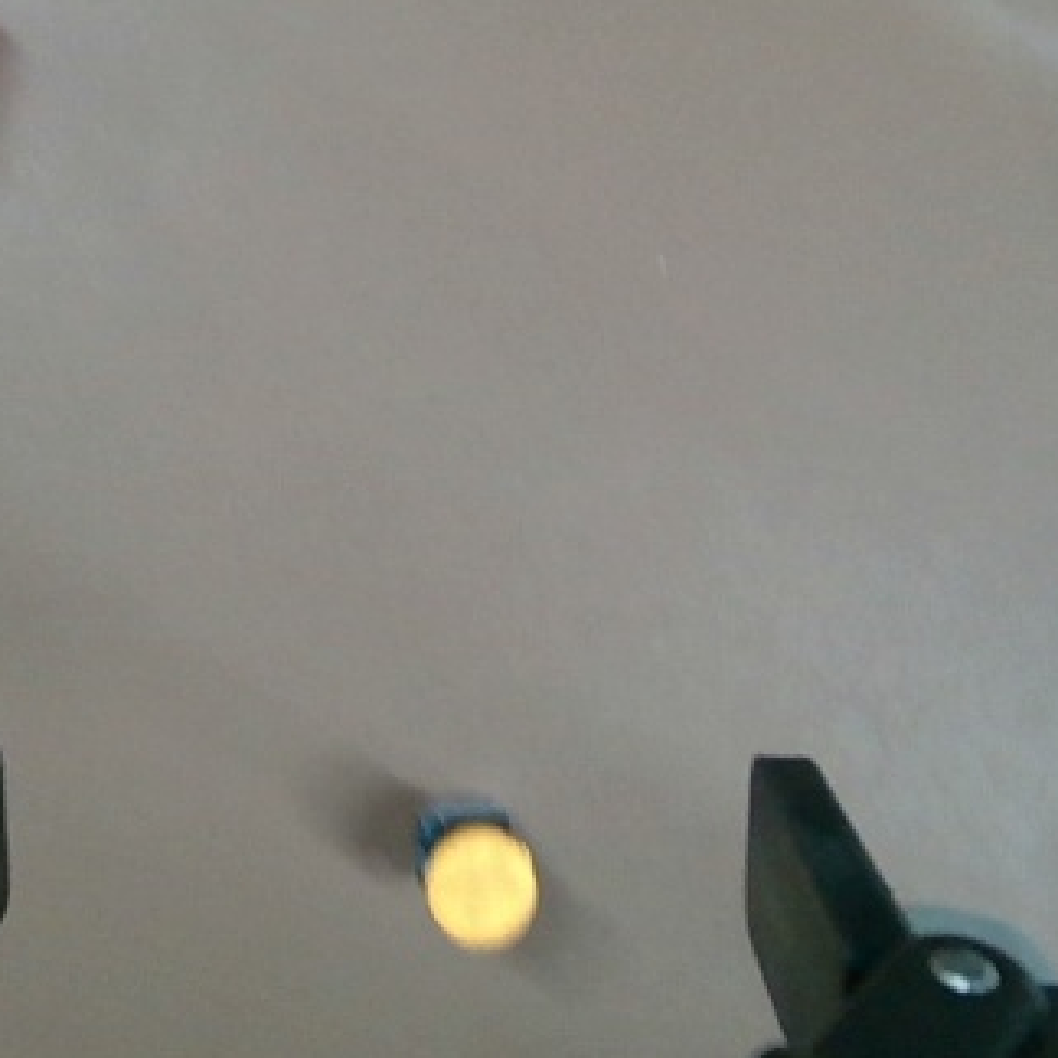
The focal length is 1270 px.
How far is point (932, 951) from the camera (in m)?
0.11
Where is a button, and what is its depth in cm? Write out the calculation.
Location: (478, 883)
Edges: (419, 876), (540, 876)
Size in pixels = 540 - 419 = 121 px
Actual size ≈ 4.2 cm
Depth = focal length * actual size / size in pixels = 1270 * 4.2 / 121 = 44.1 cm
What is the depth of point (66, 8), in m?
0.55
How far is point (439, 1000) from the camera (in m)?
0.50
